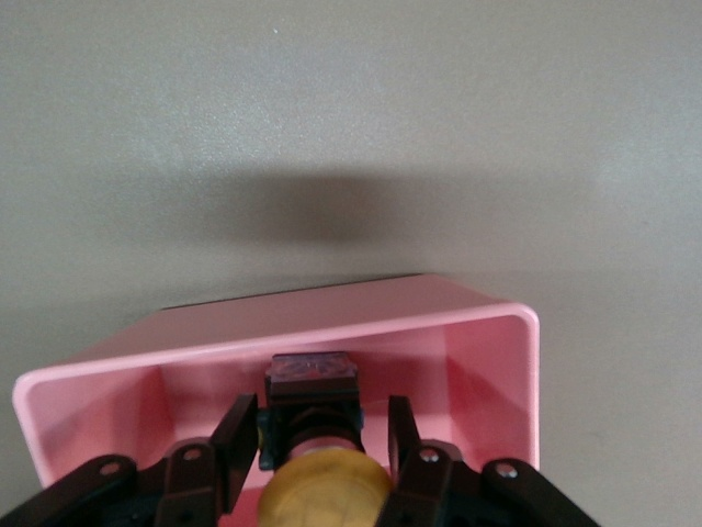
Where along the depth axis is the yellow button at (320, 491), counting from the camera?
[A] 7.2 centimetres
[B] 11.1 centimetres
B
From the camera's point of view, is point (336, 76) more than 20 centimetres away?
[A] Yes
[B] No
B
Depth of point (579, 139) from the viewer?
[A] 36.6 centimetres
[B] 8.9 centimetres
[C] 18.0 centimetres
C
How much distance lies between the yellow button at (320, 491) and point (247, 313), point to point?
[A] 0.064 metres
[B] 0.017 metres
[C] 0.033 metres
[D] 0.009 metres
A
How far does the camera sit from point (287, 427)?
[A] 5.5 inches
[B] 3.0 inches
A
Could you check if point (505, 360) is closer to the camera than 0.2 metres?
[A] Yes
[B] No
A
